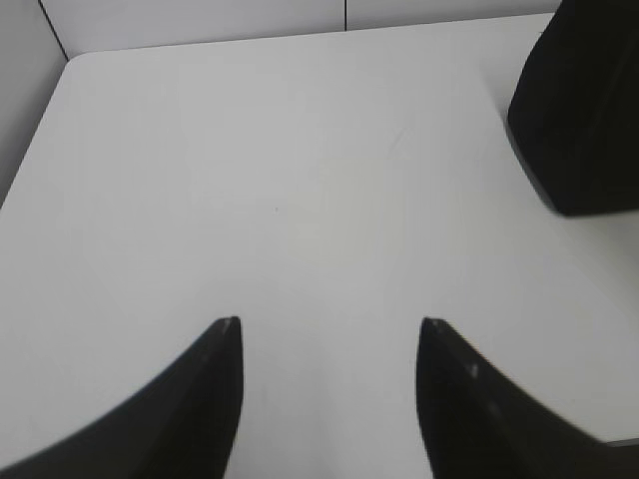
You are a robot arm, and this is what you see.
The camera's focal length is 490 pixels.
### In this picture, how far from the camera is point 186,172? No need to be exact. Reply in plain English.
About 50 centimeters from the camera.

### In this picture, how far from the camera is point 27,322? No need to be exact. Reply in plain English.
About 39 centimeters from the camera.

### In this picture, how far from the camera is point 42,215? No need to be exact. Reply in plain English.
About 47 centimeters from the camera.

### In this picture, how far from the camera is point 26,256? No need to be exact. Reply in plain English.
About 43 centimeters from the camera.

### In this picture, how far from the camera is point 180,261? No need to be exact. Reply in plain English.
About 42 centimeters from the camera.

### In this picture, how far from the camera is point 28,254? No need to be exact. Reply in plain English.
About 44 centimeters from the camera.

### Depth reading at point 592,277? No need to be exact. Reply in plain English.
It's roughly 40 centimeters from the lens.

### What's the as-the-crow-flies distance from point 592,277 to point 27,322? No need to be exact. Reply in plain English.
The distance is about 45 centimeters.

